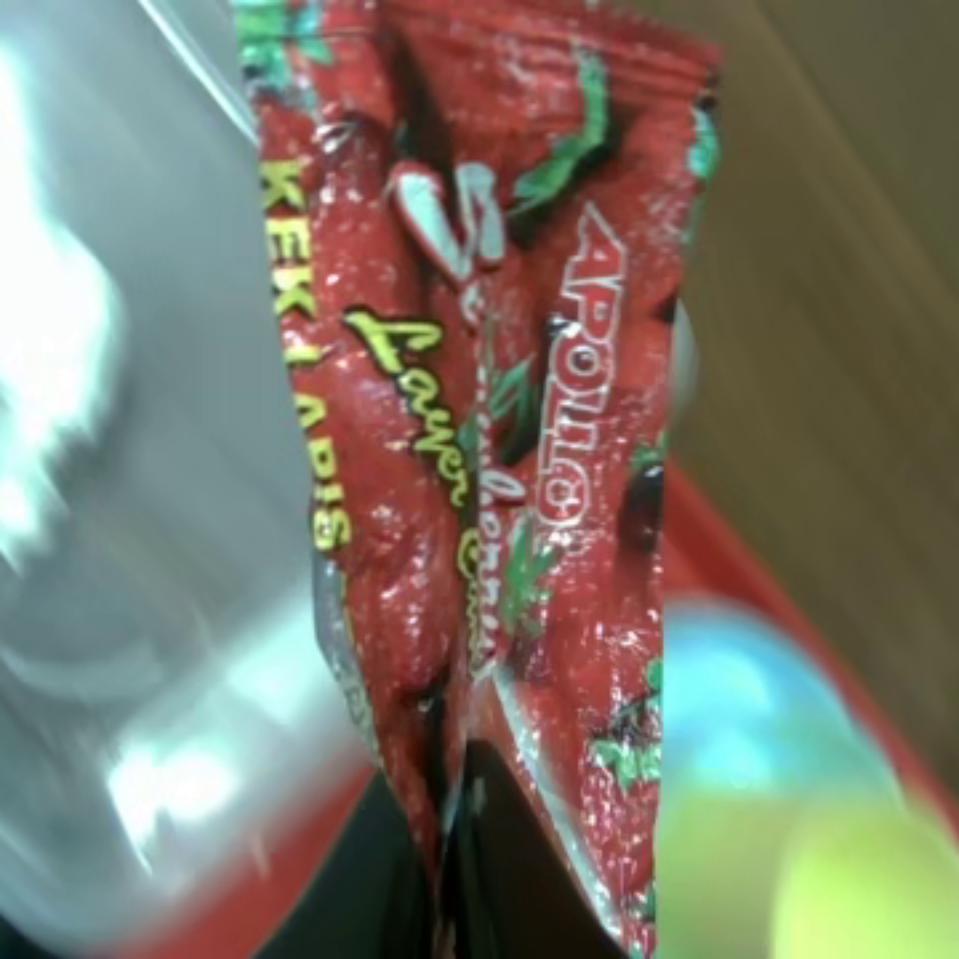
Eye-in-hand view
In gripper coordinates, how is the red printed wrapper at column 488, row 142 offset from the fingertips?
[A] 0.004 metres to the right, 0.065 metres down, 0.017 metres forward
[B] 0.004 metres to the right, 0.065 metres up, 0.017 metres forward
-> [B] 0.004 metres to the right, 0.065 metres up, 0.017 metres forward
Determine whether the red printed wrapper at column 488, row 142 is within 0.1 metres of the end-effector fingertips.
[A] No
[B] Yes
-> [B] Yes
